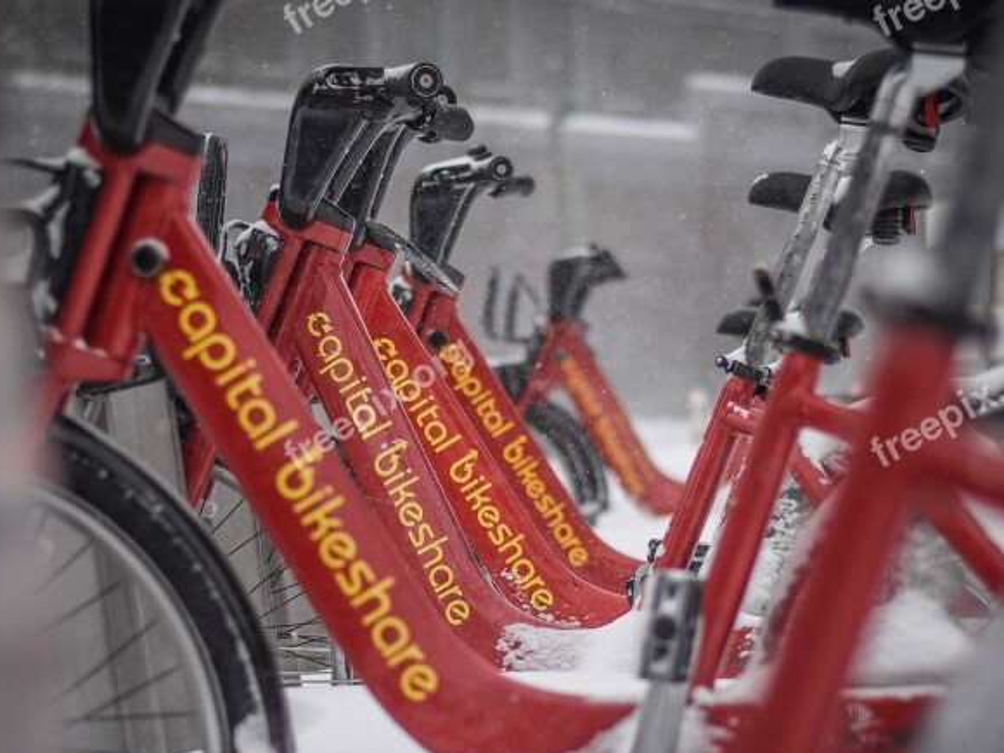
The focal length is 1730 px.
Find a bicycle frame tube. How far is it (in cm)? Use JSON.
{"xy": [298, 489], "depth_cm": 168.0}
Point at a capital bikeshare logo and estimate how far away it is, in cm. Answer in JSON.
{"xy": [296, 485], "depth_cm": 168.0}
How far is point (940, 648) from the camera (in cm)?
166.8
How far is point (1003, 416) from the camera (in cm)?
163.9
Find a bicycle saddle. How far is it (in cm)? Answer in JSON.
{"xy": [855, 90], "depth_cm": 214.4}
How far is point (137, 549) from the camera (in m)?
1.594
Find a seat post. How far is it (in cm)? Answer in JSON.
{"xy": [866, 193], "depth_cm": 171.0}
